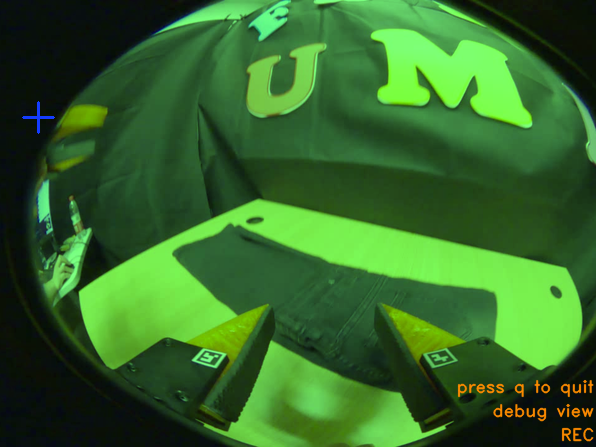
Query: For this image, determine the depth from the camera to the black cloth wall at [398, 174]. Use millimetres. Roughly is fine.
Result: around 426 mm
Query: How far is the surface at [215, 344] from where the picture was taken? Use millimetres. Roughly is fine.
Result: around 82 mm
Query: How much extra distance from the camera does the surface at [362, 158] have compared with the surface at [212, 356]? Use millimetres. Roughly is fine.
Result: around 367 mm
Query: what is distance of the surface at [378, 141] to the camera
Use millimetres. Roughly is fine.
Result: around 401 mm
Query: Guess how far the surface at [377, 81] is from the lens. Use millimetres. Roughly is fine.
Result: around 327 mm
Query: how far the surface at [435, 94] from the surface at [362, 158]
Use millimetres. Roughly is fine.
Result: around 274 mm
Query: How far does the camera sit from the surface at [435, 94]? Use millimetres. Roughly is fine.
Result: around 288 mm
